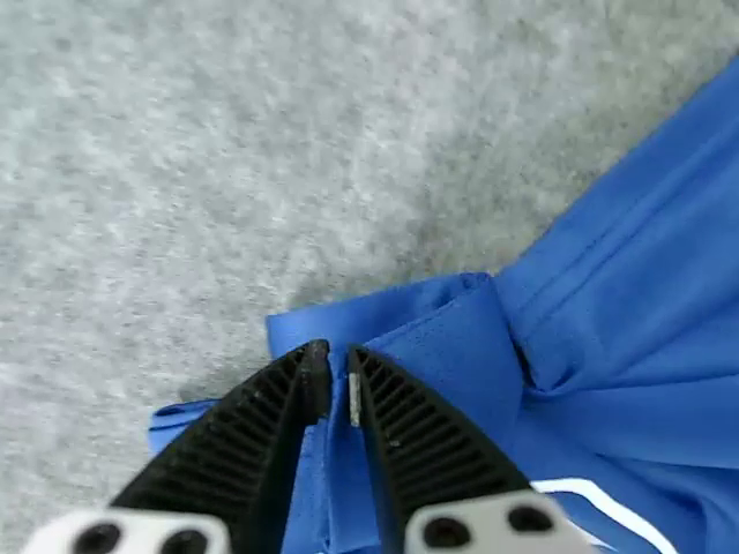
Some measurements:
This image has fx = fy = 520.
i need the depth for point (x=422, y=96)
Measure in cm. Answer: 13.5 cm
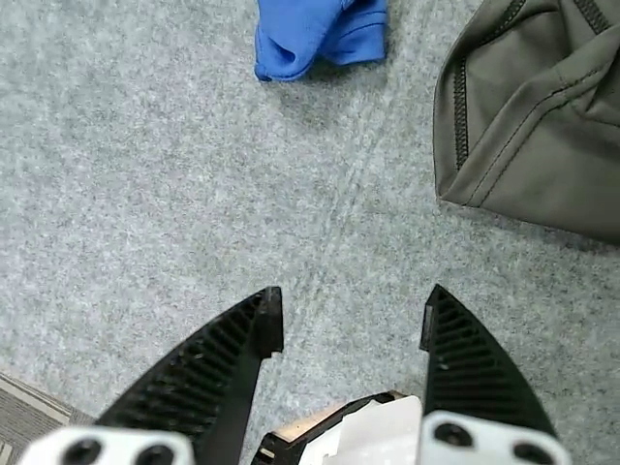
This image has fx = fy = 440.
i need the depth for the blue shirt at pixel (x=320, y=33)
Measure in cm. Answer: 22.1 cm
